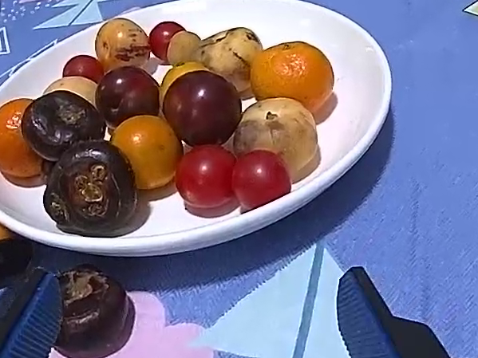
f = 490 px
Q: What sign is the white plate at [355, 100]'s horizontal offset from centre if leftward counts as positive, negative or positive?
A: negative
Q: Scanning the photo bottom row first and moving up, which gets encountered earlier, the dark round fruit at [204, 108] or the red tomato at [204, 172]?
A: the red tomato
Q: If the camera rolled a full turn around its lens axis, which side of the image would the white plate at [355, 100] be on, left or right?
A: right
